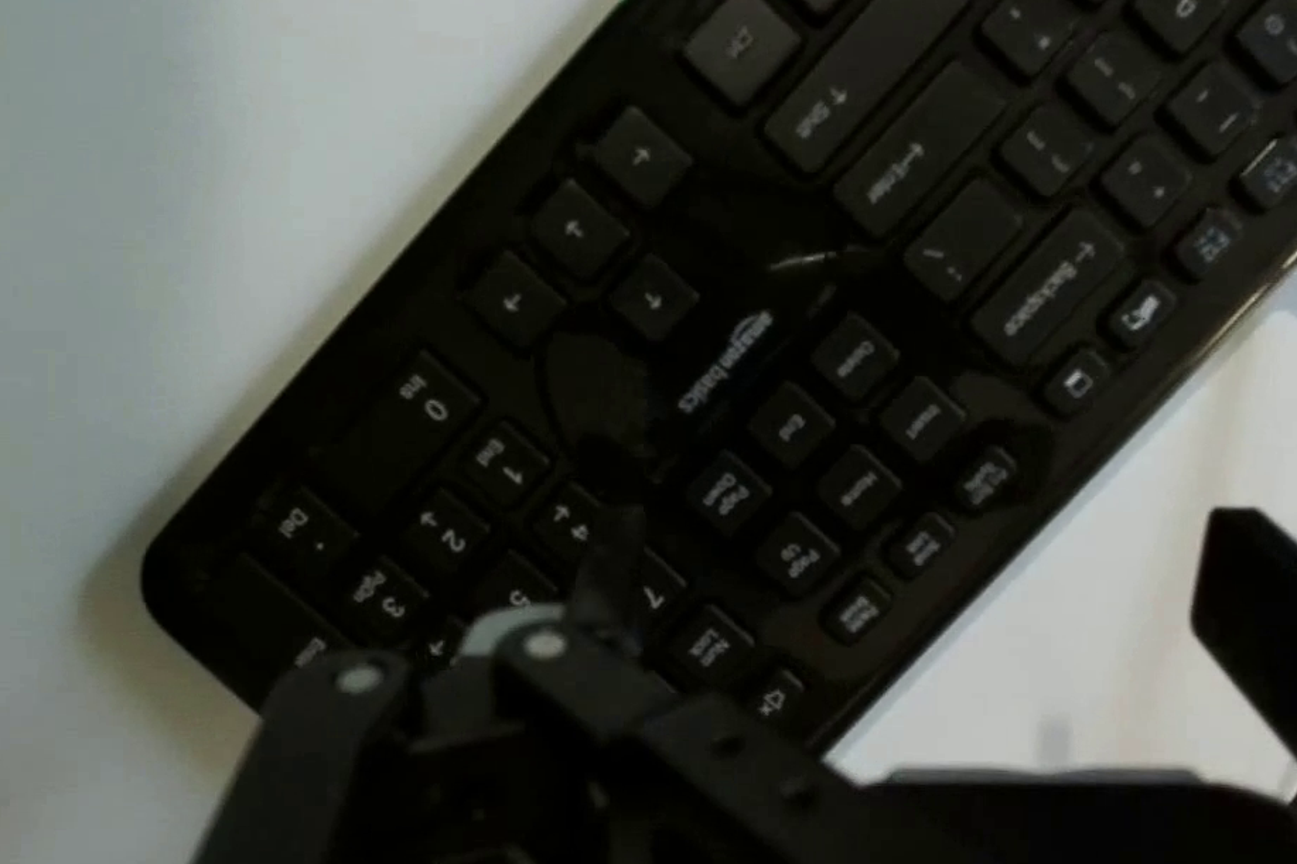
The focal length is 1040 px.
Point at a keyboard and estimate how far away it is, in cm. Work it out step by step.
Location: (921, 168)
Edge pixels: (614, 13), (1094, 473)
Apparent span = sqrt((1094 - 614)^2 + (473 - 13)^2) = 665 px
Real span: about 13.6 cm
Depth = focal length * real span / apparent span = 1040 * 13.6 / 665 = 21.3 cm
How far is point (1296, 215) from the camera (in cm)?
21.1
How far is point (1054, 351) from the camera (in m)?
0.214
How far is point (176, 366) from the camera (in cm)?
22.4
